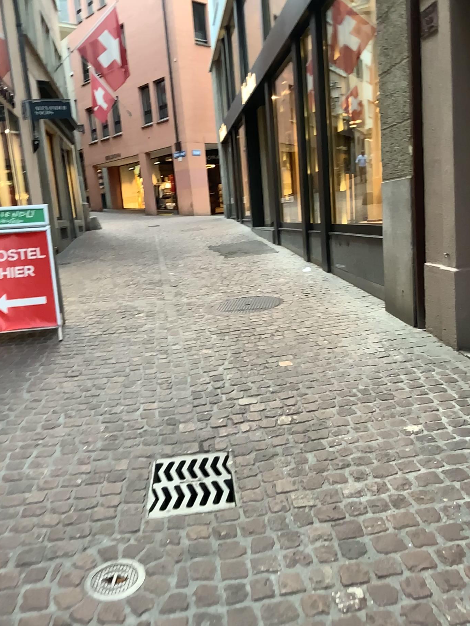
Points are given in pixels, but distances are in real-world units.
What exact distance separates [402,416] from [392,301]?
1.97 m

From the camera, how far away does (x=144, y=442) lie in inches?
112

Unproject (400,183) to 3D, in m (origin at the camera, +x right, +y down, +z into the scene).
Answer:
(1.31, -1.02, 4.32)

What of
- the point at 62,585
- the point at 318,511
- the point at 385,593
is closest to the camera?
the point at 385,593

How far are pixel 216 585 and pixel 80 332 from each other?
3.52 meters

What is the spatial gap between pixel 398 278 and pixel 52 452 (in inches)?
116

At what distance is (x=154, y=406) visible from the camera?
327 centimetres

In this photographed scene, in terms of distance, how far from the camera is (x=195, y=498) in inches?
91.1

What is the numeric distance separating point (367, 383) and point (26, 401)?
83.9 inches

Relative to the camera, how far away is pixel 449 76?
11.0 ft

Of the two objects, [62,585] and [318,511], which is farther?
[318,511]

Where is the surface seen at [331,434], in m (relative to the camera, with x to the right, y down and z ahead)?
(0.48, 0.60, 2.71)

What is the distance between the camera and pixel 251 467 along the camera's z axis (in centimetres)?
251

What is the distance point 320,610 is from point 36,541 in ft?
3.60

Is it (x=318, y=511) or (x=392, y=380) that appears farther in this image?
(x=392, y=380)

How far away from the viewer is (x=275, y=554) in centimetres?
190

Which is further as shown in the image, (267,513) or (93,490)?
(93,490)

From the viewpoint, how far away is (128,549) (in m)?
1.99

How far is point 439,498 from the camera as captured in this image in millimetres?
2091

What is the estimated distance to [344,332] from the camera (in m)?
4.28

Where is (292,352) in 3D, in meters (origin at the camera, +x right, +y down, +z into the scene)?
(0.42, 0.29, 3.94)

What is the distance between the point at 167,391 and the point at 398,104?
2.75m

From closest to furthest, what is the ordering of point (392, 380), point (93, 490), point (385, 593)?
point (385, 593) → point (93, 490) → point (392, 380)
